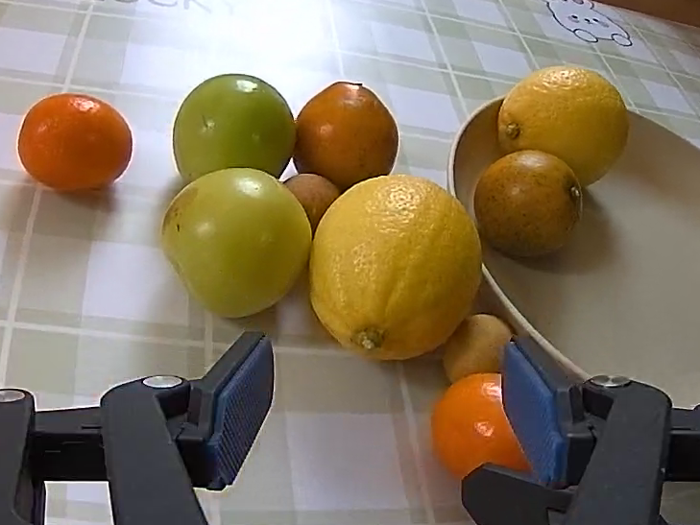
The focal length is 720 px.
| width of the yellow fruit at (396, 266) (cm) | 5 |
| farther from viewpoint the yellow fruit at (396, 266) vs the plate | plate |
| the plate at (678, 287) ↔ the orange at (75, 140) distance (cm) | 26 |
